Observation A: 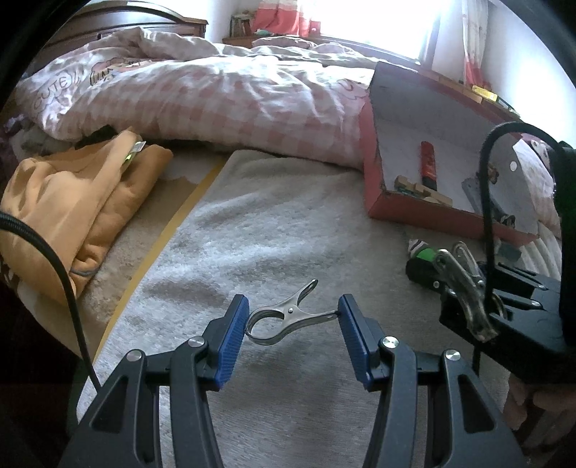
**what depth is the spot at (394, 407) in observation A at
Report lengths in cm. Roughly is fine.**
4 centimetres.

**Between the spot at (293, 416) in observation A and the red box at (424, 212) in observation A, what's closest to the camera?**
The spot at (293, 416) in observation A.

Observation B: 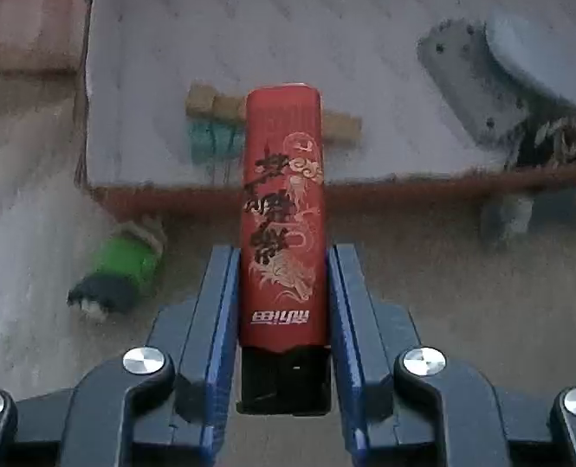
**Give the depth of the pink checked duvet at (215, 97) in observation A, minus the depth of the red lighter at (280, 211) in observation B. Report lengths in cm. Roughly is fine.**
12 centimetres.

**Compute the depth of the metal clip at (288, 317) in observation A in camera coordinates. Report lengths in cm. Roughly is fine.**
11 centimetres.

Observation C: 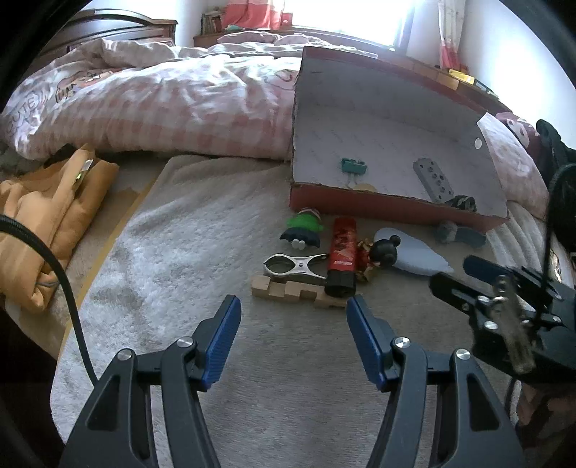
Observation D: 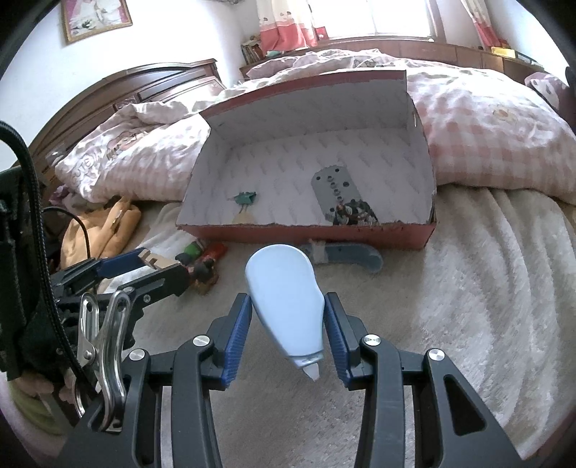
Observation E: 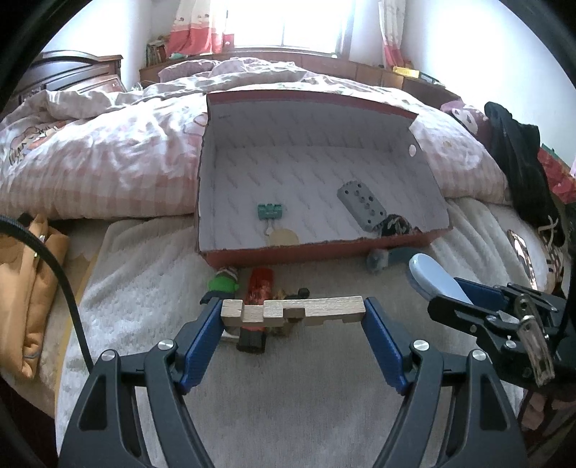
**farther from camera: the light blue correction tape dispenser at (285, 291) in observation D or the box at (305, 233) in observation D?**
The box.

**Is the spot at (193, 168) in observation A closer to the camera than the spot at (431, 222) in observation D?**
Nope.

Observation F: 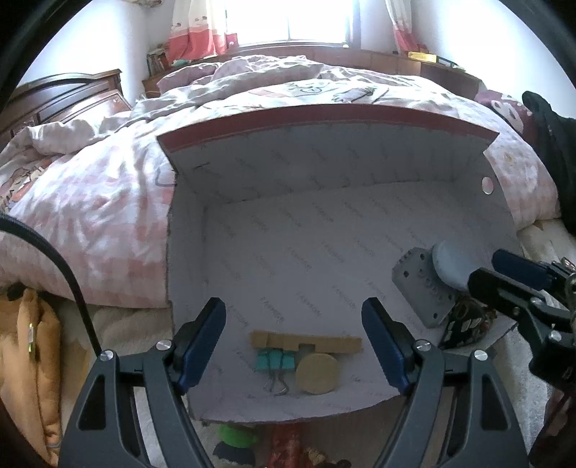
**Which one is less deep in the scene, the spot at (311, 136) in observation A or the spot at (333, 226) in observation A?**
The spot at (333, 226) in observation A.

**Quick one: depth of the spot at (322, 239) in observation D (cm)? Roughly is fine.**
20 centimetres.

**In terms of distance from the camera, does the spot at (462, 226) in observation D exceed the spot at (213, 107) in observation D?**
Nope.

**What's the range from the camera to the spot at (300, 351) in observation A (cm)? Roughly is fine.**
12 centimetres.

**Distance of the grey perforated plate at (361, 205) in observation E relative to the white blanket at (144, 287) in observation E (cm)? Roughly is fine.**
26 centimetres.

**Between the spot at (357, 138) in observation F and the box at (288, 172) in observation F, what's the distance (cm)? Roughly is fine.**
6 centimetres.

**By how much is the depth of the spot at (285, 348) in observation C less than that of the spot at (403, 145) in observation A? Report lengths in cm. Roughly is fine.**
12 centimetres.

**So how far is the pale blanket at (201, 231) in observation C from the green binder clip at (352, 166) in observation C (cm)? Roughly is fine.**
16 centimetres.

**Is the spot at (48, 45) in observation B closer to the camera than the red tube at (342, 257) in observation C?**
Nope.

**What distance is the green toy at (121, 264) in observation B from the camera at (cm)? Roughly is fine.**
18 centimetres.

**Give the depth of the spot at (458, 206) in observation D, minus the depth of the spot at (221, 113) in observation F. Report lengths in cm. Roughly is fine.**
-5 centimetres.

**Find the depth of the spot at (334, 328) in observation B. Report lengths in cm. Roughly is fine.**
10 centimetres.

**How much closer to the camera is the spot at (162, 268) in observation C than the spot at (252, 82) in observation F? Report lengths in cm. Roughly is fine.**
18 centimetres.

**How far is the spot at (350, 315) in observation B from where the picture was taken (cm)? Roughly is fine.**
10 centimetres.

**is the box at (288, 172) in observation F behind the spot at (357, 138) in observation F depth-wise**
Yep.

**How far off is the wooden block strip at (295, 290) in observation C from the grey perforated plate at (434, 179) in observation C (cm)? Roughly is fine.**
22 centimetres.

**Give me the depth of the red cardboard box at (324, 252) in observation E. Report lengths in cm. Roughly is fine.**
20 centimetres.

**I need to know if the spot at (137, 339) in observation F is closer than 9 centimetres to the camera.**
Nope.

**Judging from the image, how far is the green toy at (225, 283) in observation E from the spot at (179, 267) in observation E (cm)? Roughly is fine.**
7 centimetres.

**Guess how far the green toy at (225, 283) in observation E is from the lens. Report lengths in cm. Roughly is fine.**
18 centimetres.

